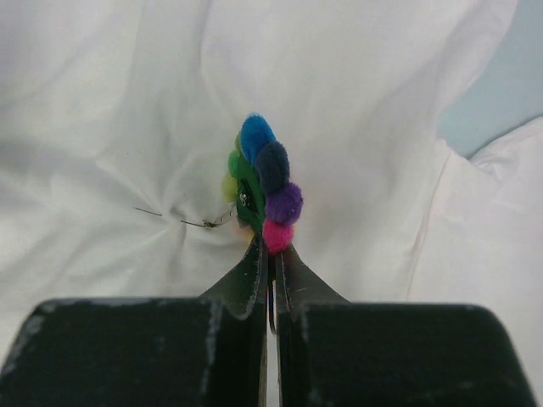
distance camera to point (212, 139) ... 17 centimetres.
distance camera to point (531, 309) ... 18 centimetres.
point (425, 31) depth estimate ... 19 centimetres.
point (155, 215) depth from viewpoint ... 17 centimetres.
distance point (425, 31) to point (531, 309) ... 17 centimetres.
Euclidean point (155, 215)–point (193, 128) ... 5 centimetres.
